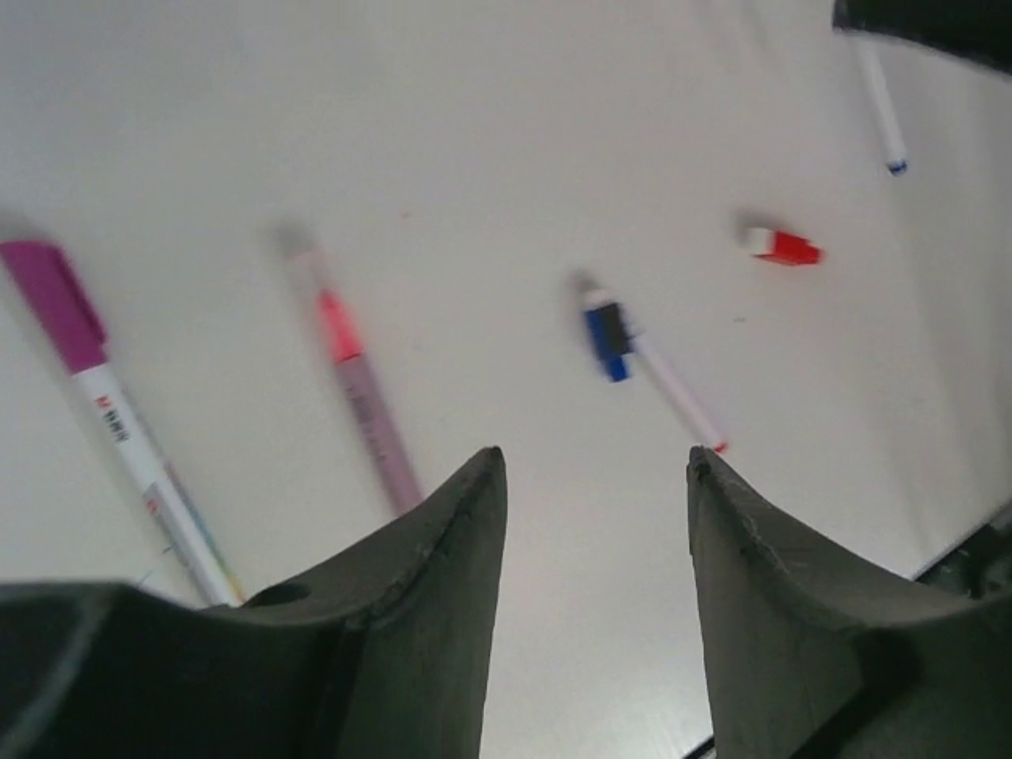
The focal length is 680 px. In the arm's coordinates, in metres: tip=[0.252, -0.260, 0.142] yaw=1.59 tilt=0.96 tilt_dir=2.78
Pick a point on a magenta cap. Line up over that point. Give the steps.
Magenta cap: at (35, 261)
Going straight down, the gripper lands at: (444, 424)
Offset right in the picture ≈ -0.125 m
Offset up in the picture ≈ 0.054 m
Picture right, in the arm's axes = (cos(yaw), sin(yaw)) = (cos(1.59), sin(1.59)) = (-0.019, 1.000)
Picture up, in the arm's axes = (-sin(yaw), cos(yaw)) = (-1.000, -0.019)
Move = offset right × picture right + offset up × picture up = -0.125 × (-0.019, 1.000) + 0.054 × (-1.000, -0.019) = (-0.052, -0.126) m
New position = tip + move = (0.252, -0.260) + (-0.052, -0.126) = (0.200, -0.386) m
Length of the move = √((-0.052)² + (-0.126)²) = 0.136 m
Already lined up (within 0.02 m)? 0.136 ≥ 0.02, so no
